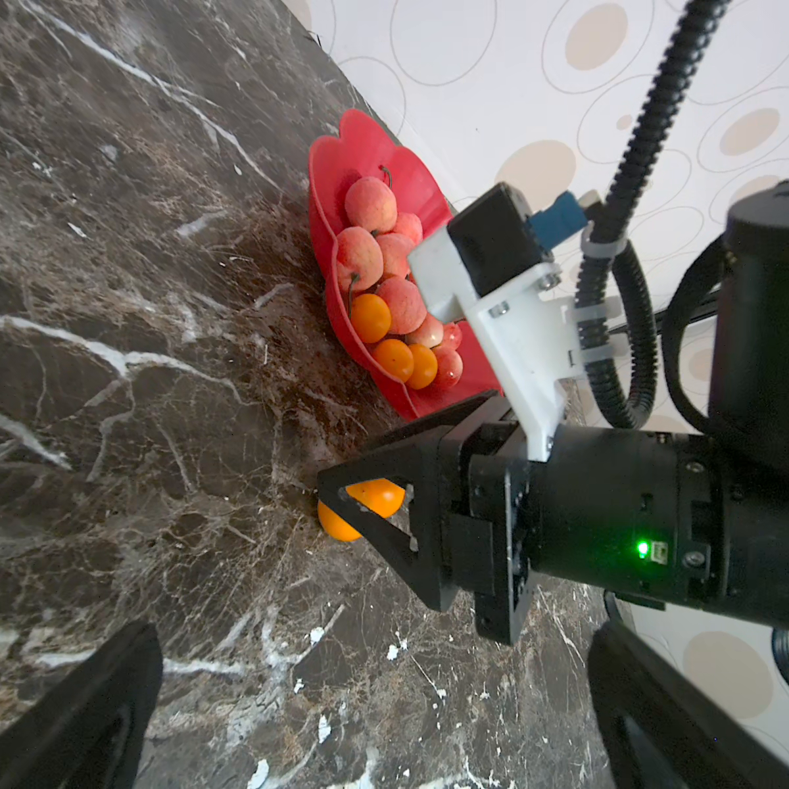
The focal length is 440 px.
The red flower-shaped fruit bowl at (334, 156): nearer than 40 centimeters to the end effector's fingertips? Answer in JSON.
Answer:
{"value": true}
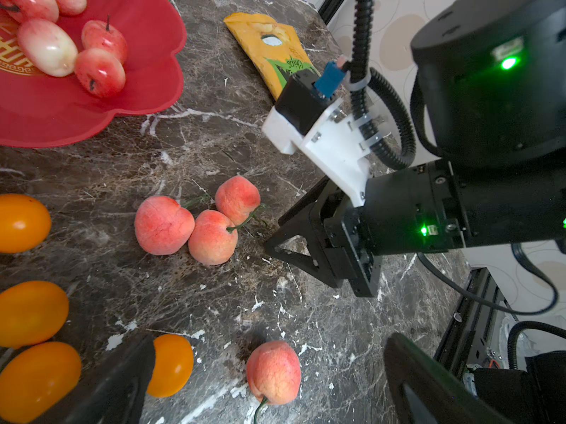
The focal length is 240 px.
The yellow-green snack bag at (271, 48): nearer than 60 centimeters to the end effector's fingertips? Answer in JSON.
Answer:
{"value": true}
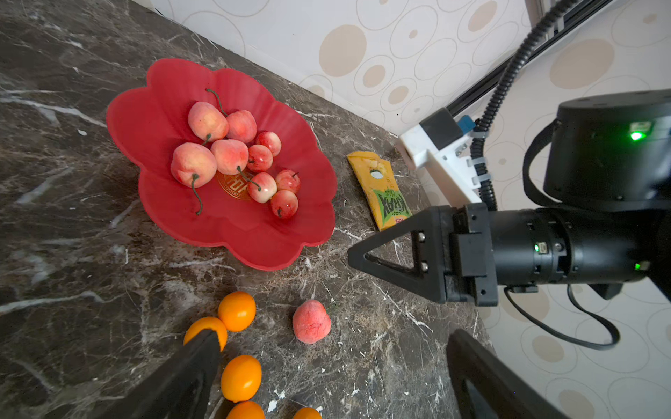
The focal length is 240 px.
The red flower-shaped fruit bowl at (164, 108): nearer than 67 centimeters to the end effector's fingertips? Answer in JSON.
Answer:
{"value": true}
